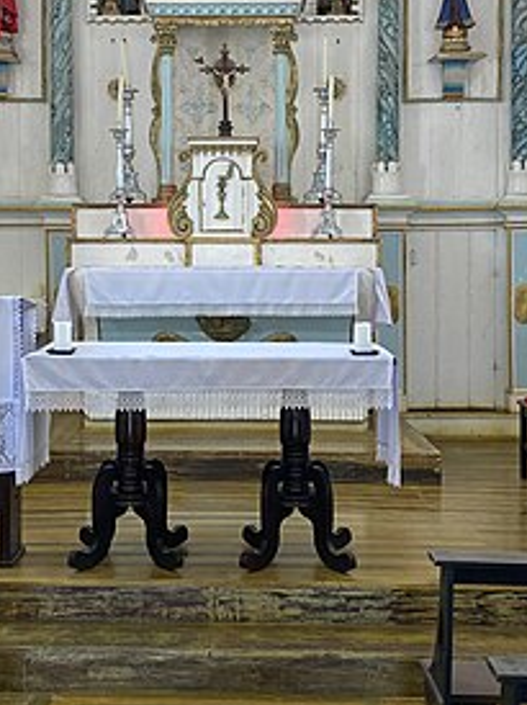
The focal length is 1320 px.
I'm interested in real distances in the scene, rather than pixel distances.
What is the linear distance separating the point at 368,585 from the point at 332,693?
0.52 m

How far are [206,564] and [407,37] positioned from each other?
4994 millimetres

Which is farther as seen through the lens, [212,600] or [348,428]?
[348,428]

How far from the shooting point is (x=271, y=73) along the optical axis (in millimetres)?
9227

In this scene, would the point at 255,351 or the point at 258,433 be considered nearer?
the point at 255,351

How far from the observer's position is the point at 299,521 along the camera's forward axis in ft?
20.2

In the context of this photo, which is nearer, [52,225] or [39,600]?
[39,600]

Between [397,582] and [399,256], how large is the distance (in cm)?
434

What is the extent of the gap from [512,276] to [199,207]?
2300 millimetres

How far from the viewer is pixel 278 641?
4.76 metres

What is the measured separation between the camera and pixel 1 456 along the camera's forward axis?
16.7 feet

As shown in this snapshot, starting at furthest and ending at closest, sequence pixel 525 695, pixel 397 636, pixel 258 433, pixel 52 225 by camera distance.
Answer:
pixel 52 225, pixel 258 433, pixel 397 636, pixel 525 695

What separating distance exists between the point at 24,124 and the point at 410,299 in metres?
2.96

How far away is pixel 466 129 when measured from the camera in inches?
361

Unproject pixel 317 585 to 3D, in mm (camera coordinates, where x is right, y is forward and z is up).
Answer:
(200, 5010, -870)

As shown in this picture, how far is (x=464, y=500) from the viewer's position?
265 inches

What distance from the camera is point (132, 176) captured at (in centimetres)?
863

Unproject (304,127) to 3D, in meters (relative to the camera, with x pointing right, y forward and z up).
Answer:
(0.29, 9.19, 1.58)

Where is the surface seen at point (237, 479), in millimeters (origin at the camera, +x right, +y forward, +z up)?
(-139, 7074, -676)

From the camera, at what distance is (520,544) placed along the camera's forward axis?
5807mm

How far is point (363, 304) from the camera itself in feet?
25.2

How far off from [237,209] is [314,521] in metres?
3.37

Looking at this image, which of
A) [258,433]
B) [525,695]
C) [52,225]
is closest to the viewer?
[525,695]
